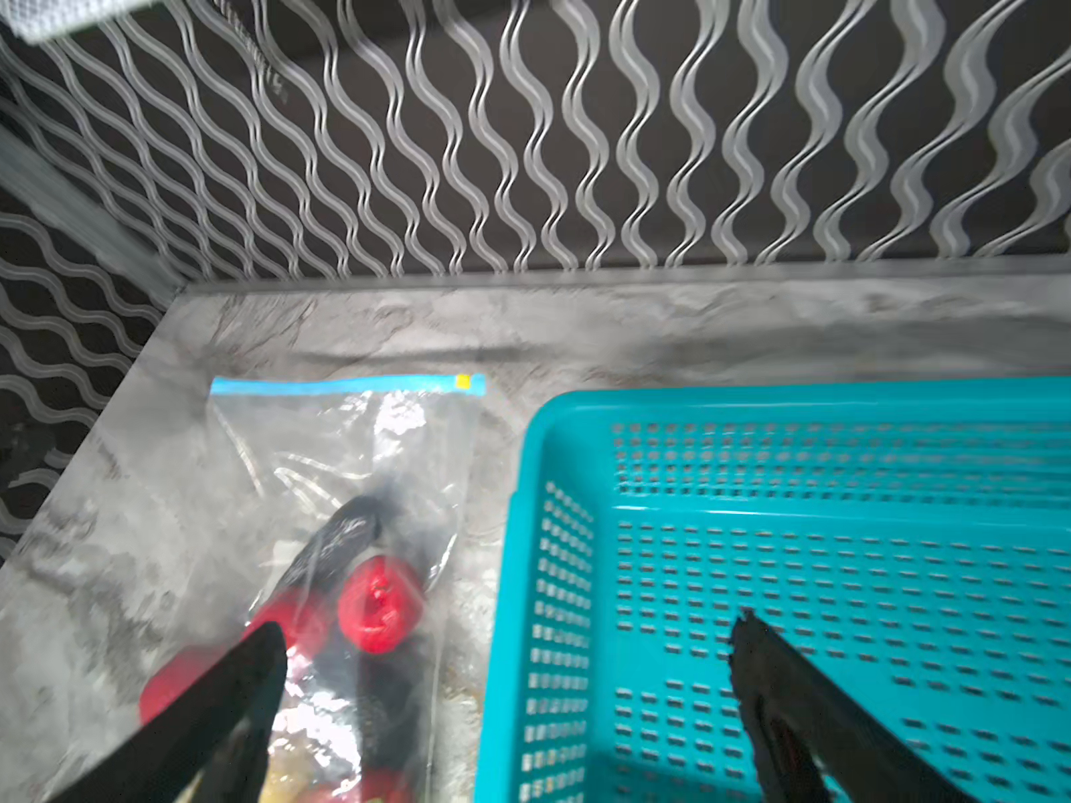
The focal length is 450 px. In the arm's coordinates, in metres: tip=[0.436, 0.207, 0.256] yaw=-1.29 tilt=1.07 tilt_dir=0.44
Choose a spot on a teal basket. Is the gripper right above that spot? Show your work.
Teal basket: at (942, 528)
Where the gripper would land: (611, 680)
Gap right in the image ≈ 0.214 m
Gap up in the image ≈ 0.071 m
Image right, in the arm's axes = (cos(yaw), sin(yaw)) = (cos(-1.29), sin(-1.29)) = (0.277, -0.961)
Image up, in the arm's axes = (-sin(yaw), cos(yaw)) = (0.961, 0.277)
Move = gap right × image right + gap up × image up = 0.214 × (0.277, -0.961) + 0.071 × (0.961, 0.277) = (0.128, -0.186) m
Goal = tip + move = (0.436, 0.207) + (0.128, -0.186) = (0.564, 0.021) m
Distance to move = √(0.128² + (-0.186)²) = 0.226 m
Lined up (within 0.02 m)? 0.226 ≥ 0.02, so no
